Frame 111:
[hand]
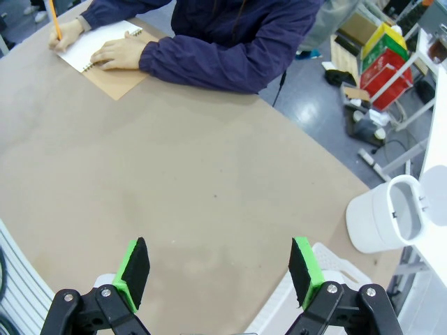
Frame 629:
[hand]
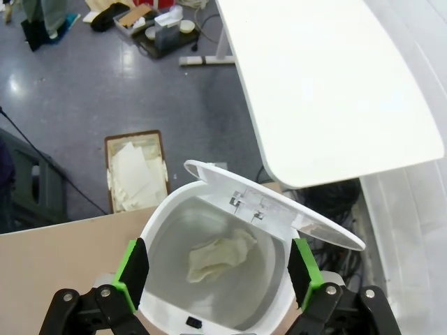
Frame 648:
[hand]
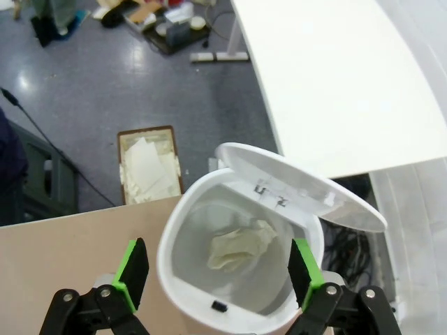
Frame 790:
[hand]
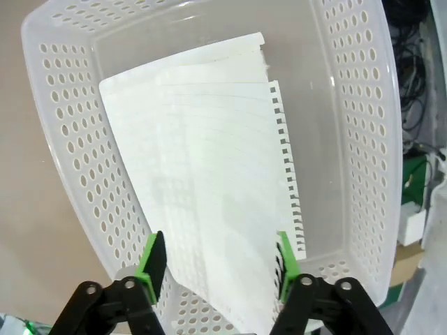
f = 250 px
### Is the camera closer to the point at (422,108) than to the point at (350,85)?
no

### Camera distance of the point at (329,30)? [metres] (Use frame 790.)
about 0.163 m

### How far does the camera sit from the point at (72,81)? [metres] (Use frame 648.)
about 1.263 m

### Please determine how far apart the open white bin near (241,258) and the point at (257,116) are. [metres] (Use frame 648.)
about 1.246 m

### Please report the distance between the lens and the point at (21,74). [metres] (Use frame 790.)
about 0.182 m

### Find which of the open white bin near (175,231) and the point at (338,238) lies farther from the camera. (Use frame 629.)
the open white bin near (175,231)

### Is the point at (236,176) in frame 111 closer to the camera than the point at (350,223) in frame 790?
no

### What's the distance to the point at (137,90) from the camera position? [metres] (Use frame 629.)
about 1.326 m

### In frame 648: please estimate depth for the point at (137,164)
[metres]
about 1.021 m

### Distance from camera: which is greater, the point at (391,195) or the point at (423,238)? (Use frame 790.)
the point at (423,238)

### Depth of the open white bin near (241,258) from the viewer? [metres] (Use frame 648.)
about 0.247 m

